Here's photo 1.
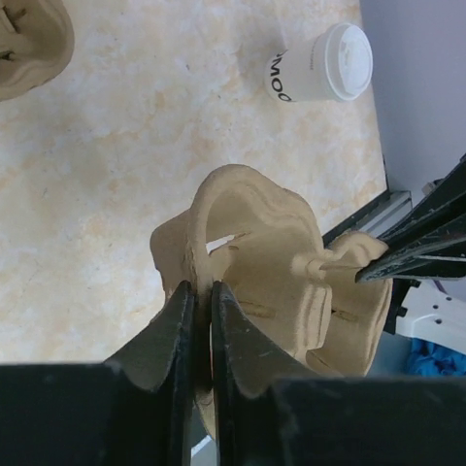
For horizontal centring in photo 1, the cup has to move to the left.
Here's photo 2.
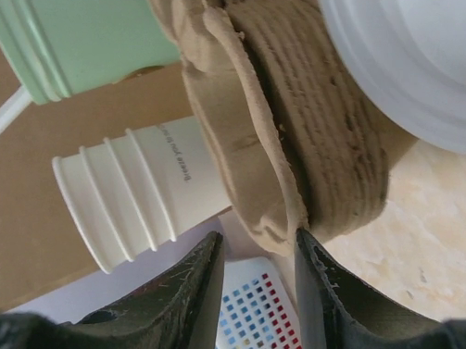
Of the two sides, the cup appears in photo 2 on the left.
